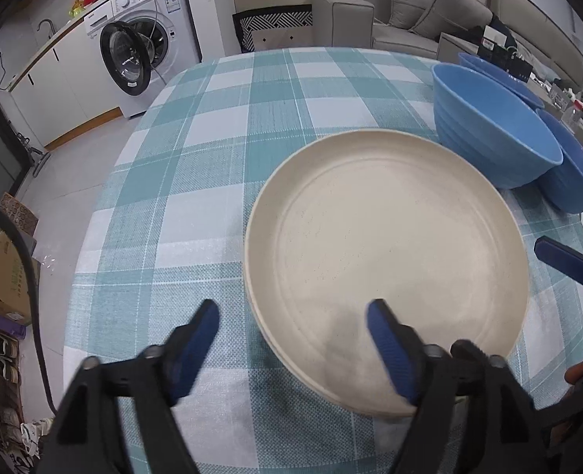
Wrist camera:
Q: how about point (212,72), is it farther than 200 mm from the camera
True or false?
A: true
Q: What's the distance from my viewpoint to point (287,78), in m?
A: Roughly 0.322 m.
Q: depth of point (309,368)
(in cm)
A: I'd say 11.2 cm.
